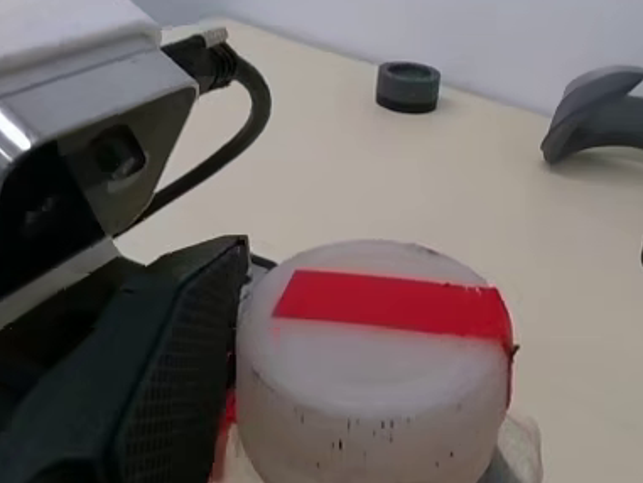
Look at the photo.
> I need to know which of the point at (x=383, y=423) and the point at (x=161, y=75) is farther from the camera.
The point at (x=161, y=75).
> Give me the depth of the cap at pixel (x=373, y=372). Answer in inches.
3.7 inches.
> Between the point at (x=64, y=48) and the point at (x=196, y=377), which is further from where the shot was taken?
The point at (x=64, y=48).
